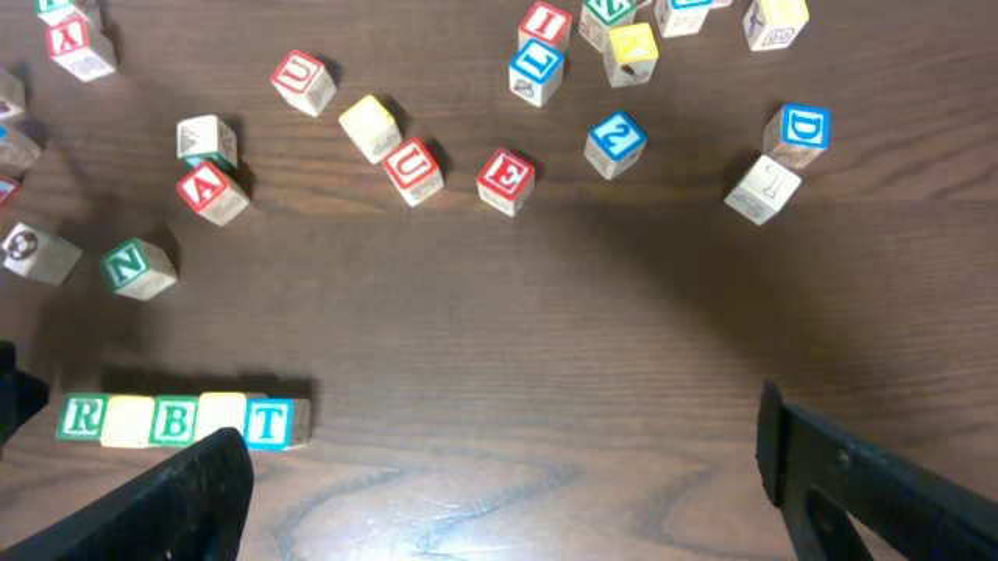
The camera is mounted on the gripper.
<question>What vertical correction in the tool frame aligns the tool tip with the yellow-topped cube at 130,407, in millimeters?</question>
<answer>The up/down move of the end effector in its own frame that lines it up with the yellow-topped cube at 130,407 is 135 mm down.</answer>
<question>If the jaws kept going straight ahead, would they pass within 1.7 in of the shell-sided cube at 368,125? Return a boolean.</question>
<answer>false</answer>
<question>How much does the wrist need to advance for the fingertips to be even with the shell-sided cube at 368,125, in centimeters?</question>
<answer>Something like 29.8 cm.</answer>
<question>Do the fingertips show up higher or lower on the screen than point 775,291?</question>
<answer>In the photo, the fingertips appear lower than point 775,291.</answer>
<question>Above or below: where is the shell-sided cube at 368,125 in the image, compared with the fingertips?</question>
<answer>In the image, the shell-sided cube at 368,125 is above the fingertips.</answer>
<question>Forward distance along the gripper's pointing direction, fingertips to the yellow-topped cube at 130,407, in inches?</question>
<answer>7.1 in ahead.</answer>
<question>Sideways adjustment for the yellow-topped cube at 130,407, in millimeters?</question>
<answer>231 mm to the left to line up with the yellow-topped cube at 130,407.</answer>
